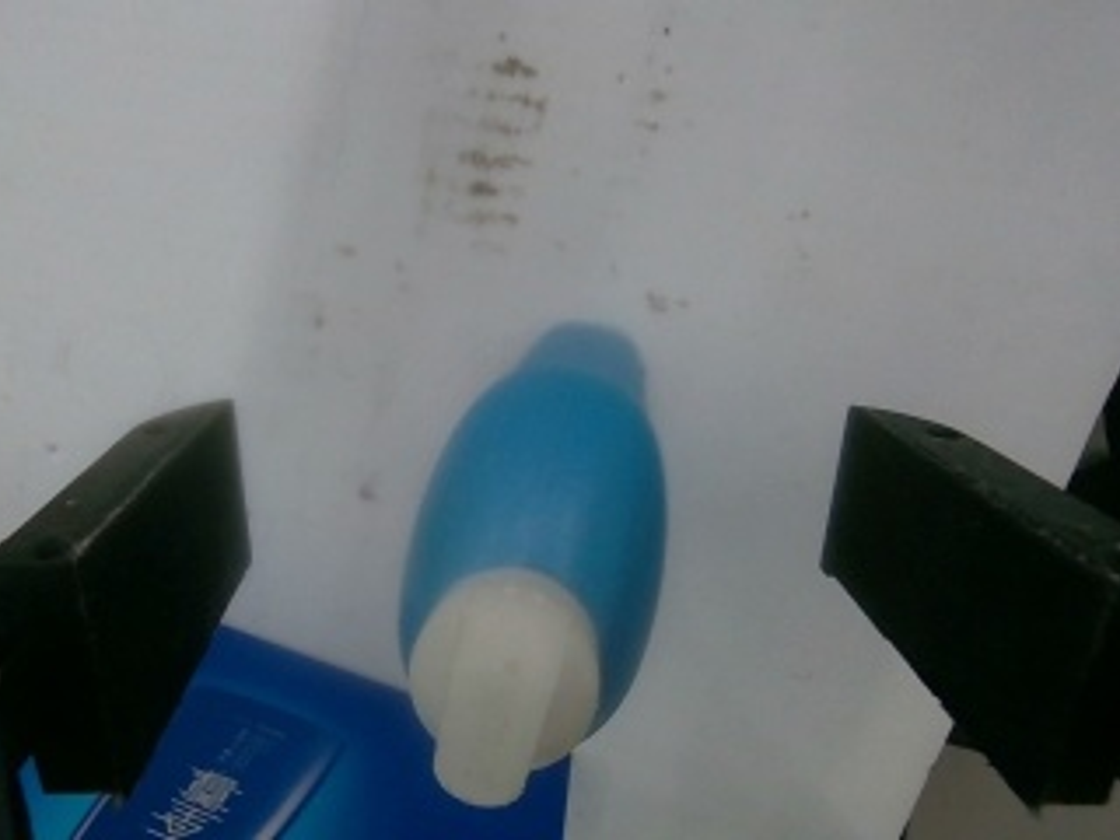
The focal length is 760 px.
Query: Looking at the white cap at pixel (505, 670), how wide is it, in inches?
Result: Approximately 1.3in.
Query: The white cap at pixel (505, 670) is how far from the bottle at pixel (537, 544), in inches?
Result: Close to 1.0in.
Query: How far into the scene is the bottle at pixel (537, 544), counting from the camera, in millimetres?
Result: 140mm, roughly.
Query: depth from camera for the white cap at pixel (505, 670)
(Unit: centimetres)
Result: The depth is 12.3cm.
